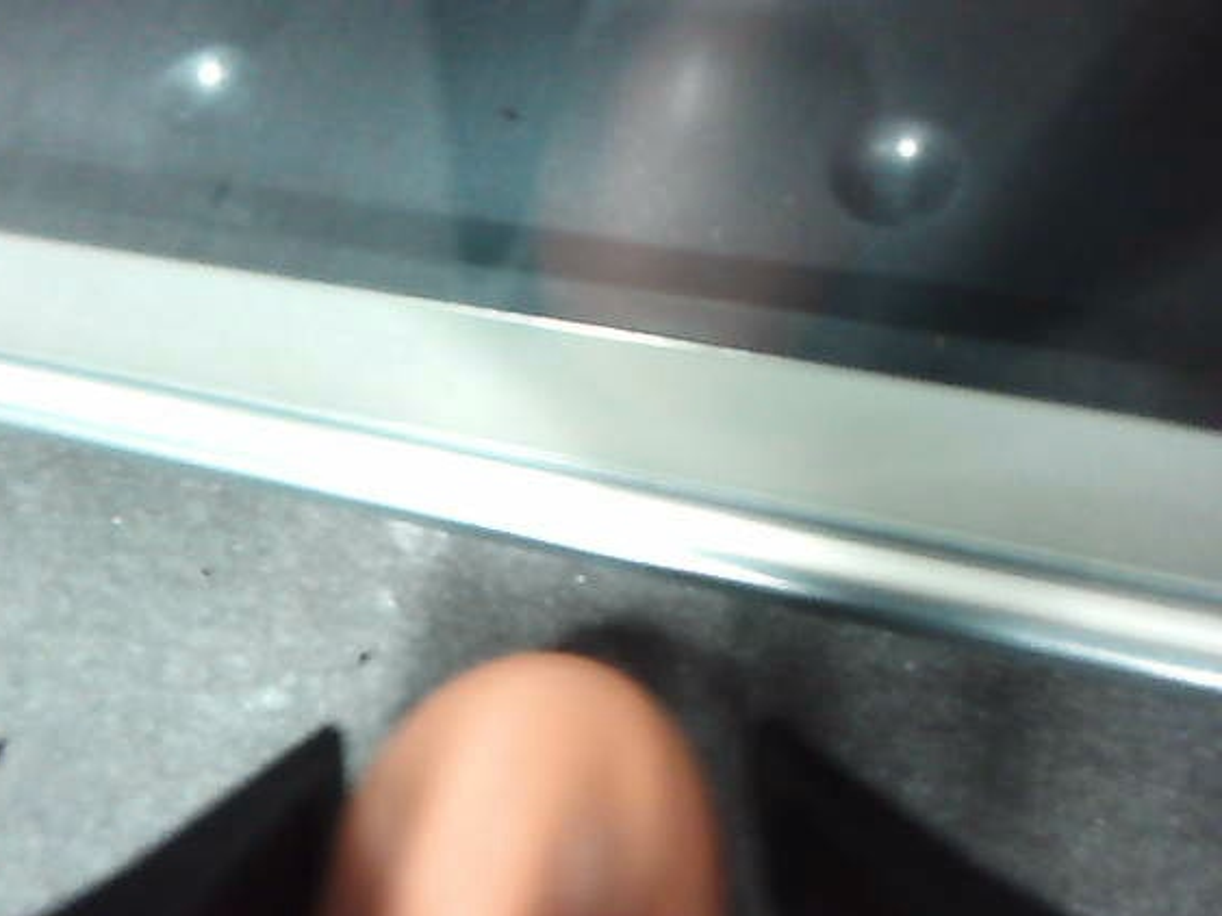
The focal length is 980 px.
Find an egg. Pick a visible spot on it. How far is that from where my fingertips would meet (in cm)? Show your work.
Where the fingertips would meet: pixel (552, 752), depth ≈ 12.3 cm
Egg: pixel (524, 891), depth ≈ 8.3 cm
Ahead = object depth - fingertip depth = 8.3 - 12.3 = -4.0 cm
Right of the fingertips ≈ -0.3 cm
Down from the fingertips ≈ 0.2 cm
Straight-line distance = √(ahead² + right² + down²) = √((-4.0)² + (-0.3)² + 0.2²) = 4.0 cm
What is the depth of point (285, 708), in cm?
13.1
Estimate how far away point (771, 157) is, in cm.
13.8
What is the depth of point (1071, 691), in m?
0.12
